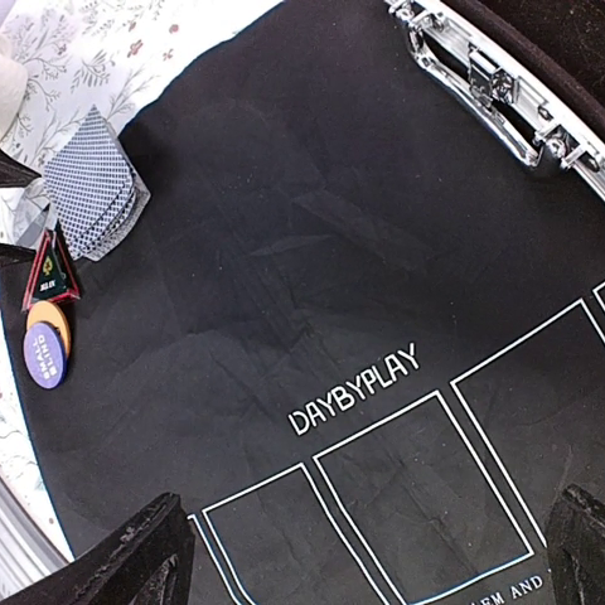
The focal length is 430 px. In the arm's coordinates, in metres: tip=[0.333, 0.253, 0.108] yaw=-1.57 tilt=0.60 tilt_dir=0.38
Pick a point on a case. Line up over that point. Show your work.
Case: pixel (579, 87)
Where the gripper would land: (421, 437)
Error right in the image ~ 0.074 m
Error up in the image ~ 0.136 m
Image right, in the arm's axes = (cos(yaw), sin(yaw)) = (cos(-1.57), sin(-1.57)) = (0.001, -1.000)
Image up, in the arm's axes = (-sin(yaw), cos(yaw)) = (1.000, 0.001)
Move = error right * image right + error up * image up = 0.074 * (0.001, -1.000) + 0.136 * (1.000, 0.001) = (0.136, -0.074) m
Goal = tip + move = (0.333, 0.253) + (0.136, -0.074) = (0.469, 0.179) m
Length of the move = sqrt(0.136**2 + (-0.074)**2) = 0.155 m
Lined up already (within 0.02 m)? 0.155 >= 0.02, so no
